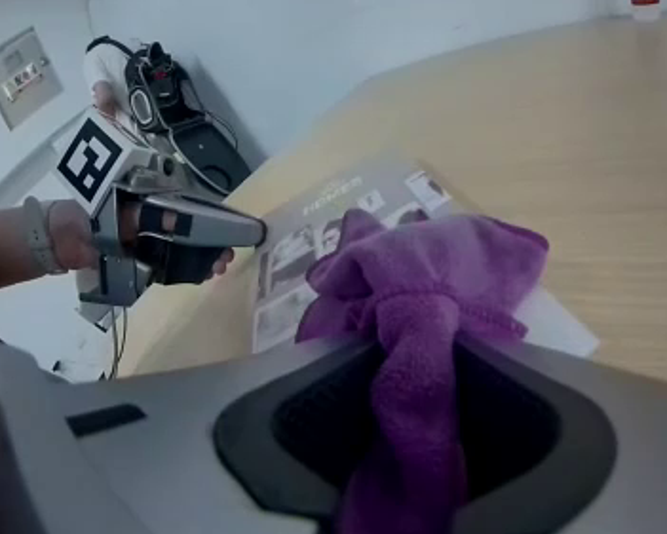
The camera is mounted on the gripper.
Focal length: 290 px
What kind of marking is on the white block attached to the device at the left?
It has a black square marker with a white blocky pattern inside.
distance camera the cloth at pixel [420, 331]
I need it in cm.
9.4 cm
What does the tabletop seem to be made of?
Light wood or wood-look laminate
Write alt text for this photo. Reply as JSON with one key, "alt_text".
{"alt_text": "A gripper holds a purple cloth over a wooden table with a printed magazine or booklet on it, while a person's hand holds another gripper device at the left."}
